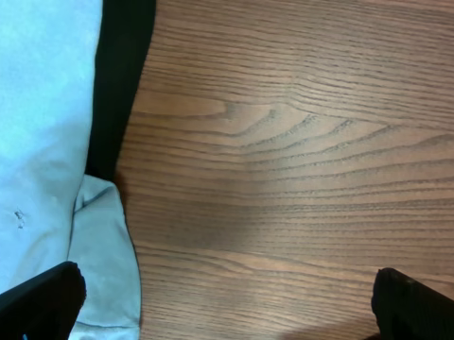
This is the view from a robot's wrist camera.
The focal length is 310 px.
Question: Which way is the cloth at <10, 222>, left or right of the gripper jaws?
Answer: left

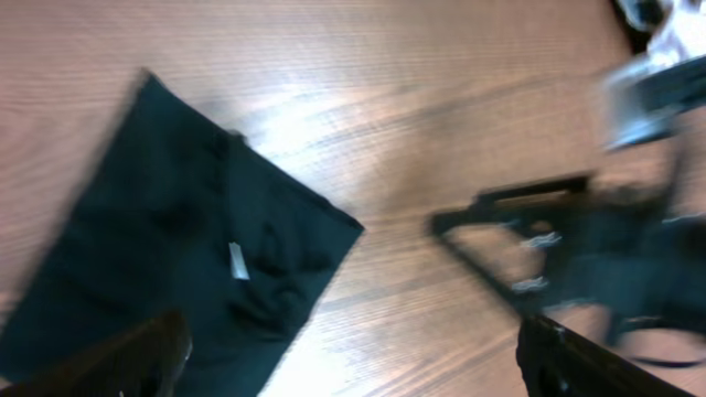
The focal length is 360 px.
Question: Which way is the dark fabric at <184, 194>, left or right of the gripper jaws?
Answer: left

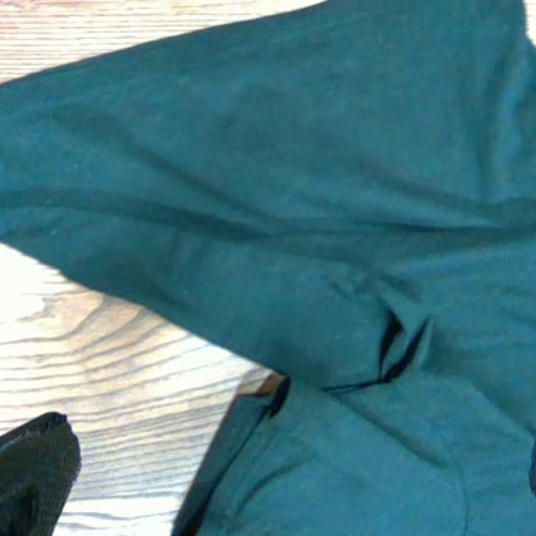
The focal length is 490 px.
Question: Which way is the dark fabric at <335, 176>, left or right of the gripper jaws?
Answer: right

